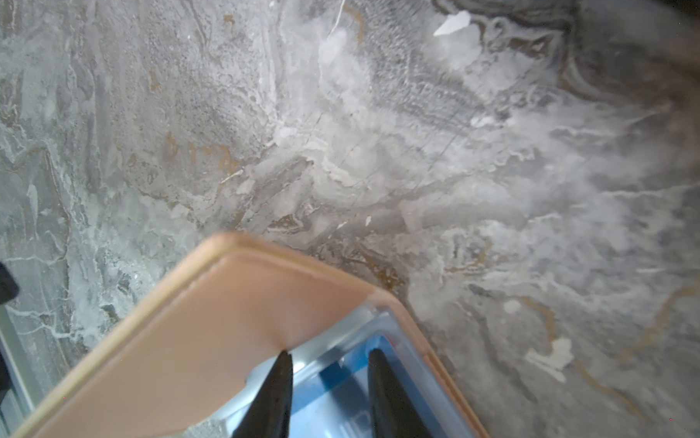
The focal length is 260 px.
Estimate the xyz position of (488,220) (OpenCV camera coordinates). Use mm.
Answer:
(50, 1, 99)

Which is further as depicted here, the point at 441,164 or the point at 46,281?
the point at 46,281

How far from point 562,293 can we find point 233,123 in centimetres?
15.6

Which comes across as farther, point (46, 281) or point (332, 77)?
point (46, 281)

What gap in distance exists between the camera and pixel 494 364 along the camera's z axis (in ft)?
0.32

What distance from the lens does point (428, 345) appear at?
0.336 ft

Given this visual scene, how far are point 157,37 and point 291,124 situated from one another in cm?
11.4

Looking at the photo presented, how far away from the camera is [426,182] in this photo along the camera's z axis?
0.10m

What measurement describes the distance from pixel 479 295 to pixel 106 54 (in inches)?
10.27

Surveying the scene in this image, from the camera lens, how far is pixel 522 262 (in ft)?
0.31

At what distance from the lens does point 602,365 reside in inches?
3.51

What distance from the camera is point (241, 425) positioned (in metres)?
0.06

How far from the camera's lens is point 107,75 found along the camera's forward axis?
0.16m

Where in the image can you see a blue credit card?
(338, 403)

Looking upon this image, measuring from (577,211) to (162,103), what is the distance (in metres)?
0.21

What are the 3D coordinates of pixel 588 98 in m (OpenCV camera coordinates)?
(0.078, -0.037, 0.092)

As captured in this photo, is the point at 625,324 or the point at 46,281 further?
the point at 46,281

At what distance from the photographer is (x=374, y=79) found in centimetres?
11.2
